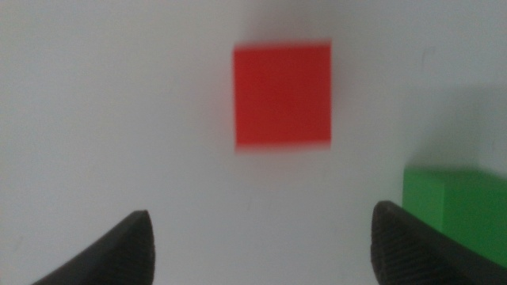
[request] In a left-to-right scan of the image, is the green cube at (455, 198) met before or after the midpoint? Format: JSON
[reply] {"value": "after"}
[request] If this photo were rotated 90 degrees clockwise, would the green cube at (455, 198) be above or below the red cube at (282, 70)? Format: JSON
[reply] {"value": "below"}
